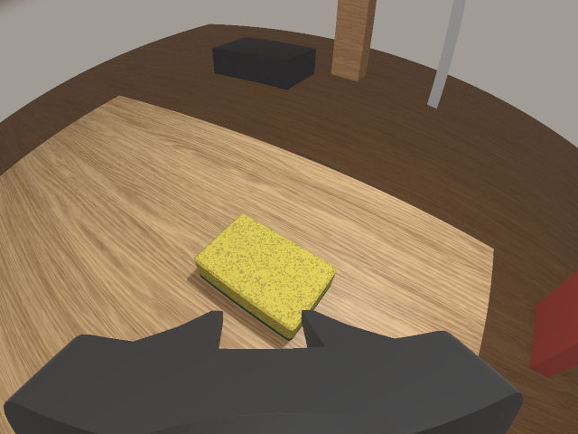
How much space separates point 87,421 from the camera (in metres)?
0.037

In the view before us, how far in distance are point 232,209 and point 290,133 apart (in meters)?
1.671

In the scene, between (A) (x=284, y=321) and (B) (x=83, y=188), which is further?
(B) (x=83, y=188)

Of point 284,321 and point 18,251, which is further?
point 18,251

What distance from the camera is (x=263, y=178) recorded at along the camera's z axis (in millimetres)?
366

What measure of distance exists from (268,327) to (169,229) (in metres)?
0.159

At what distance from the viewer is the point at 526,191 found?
1.732 meters

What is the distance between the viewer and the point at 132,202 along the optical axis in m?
0.325

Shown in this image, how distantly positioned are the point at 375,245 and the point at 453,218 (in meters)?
1.450

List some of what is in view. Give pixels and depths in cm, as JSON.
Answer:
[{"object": "sponge", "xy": [265, 274], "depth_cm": 23.7}]

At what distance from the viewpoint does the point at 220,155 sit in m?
0.396

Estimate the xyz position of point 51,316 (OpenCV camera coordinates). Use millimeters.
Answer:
(-249, 108, 210)

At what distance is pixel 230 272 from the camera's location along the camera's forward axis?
23.6 cm

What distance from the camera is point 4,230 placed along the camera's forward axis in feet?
0.891

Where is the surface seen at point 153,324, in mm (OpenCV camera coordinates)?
(-123, 100, 227)

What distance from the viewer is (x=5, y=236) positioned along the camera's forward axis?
0.265 metres

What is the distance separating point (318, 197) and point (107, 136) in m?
0.396
